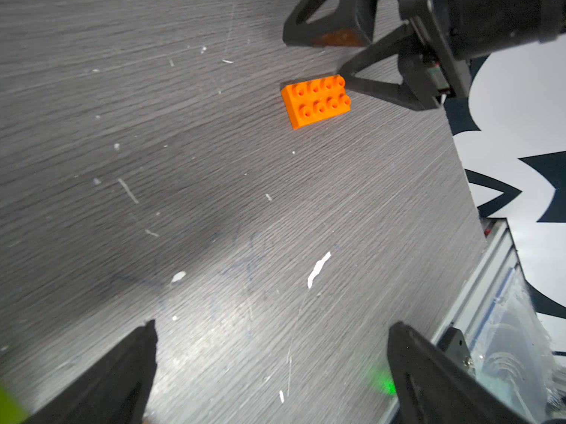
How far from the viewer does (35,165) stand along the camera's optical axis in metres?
0.116

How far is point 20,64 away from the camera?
113 mm

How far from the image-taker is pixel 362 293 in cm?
24.1

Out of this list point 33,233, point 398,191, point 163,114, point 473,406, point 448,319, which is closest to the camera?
point 473,406

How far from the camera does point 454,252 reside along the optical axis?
0.341m

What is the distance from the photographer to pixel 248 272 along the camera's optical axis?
0.178 metres

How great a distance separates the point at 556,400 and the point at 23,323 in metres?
0.760

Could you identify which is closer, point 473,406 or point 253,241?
point 473,406

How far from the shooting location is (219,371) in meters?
0.164

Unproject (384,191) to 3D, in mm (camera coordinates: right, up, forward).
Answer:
(104, 21, 268)

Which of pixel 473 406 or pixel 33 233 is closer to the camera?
pixel 473 406

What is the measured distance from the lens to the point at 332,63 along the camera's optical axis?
23.4 cm

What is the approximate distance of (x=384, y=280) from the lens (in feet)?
0.852

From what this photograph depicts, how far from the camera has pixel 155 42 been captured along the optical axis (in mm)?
149

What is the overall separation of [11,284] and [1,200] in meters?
0.037

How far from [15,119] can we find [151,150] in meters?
0.062

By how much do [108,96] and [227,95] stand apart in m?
0.074

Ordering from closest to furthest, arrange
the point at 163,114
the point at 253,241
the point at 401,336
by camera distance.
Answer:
the point at 401,336
the point at 163,114
the point at 253,241

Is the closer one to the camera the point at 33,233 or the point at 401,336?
the point at 401,336

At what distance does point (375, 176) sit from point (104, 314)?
24.4 cm

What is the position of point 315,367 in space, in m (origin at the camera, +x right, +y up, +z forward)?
(0.025, -0.115, 0.208)

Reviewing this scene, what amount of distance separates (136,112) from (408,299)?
29.6cm

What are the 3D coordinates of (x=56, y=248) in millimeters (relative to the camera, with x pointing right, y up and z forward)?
(-115, -17, 120)
